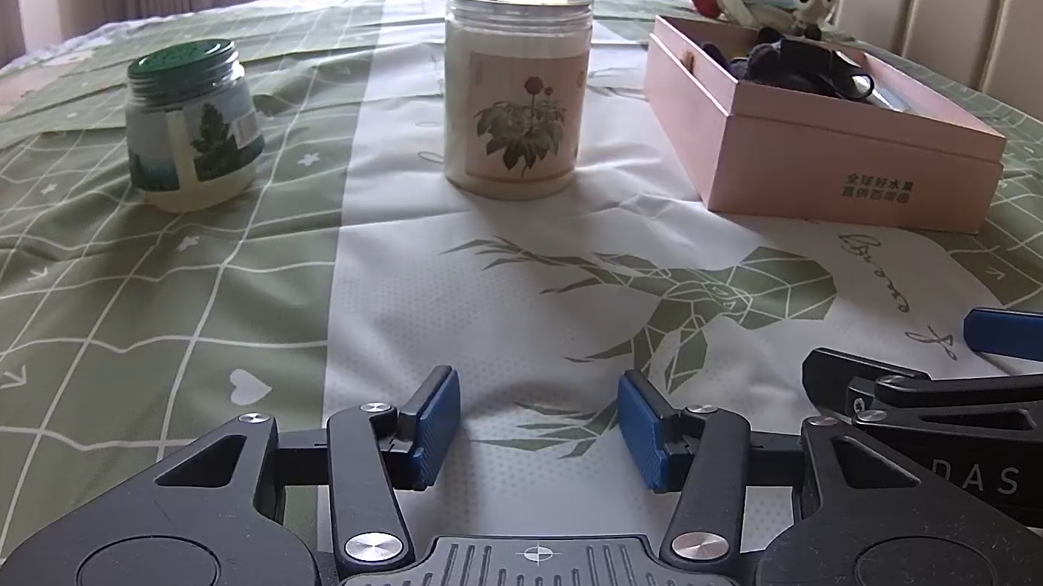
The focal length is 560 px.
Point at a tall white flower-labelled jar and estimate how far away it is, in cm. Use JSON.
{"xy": [516, 98], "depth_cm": 25.0}
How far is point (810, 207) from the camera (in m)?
0.263
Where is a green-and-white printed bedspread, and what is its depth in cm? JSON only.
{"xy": [164, 283], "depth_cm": 19.4}
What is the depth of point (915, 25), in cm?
72.3
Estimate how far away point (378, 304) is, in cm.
19.4
